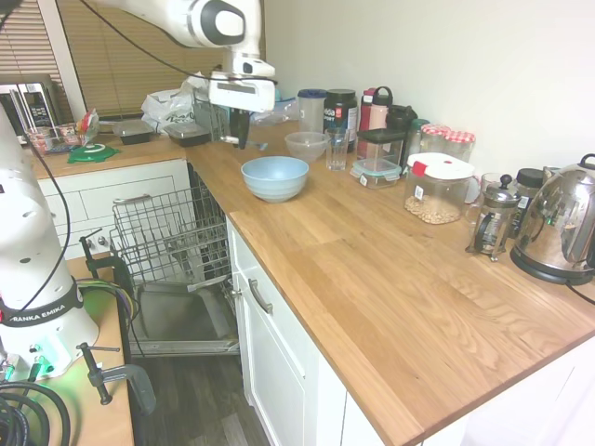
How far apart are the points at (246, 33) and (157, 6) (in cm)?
18.9
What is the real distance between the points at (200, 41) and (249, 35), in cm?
11.2
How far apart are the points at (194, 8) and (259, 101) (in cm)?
22.2
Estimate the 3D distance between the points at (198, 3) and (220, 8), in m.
0.050
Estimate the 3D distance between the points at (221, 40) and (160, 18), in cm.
14.3
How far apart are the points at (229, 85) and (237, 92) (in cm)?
3.7
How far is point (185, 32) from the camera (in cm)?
77.8
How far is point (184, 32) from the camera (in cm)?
78.0
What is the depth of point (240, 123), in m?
0.904
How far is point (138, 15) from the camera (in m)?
0.738
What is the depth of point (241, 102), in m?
0.875
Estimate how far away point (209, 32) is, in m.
0.739
